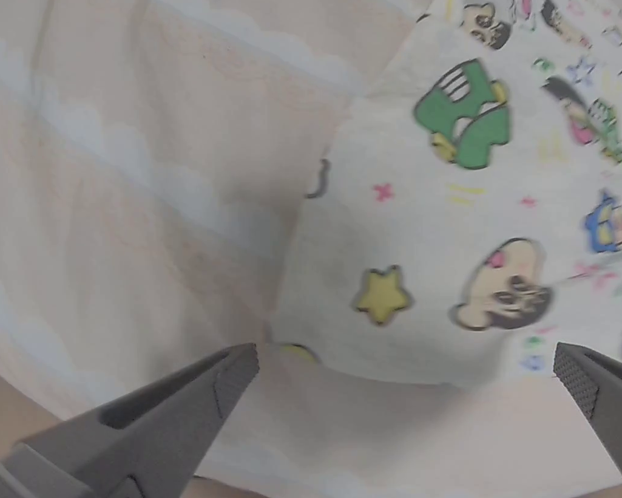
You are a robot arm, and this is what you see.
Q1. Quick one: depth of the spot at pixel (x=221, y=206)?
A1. The spot at pixel (x=221, y=206) has a depth from the camera of 11.2 cm.

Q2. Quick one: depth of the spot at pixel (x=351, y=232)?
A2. The spot at pixel (x=351, y=232) has a depth from the camera of 11.3 cm.

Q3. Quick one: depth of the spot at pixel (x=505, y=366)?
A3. The spot at pixel (x=505, y=366) has a depth from the camera of 11.5 cm.

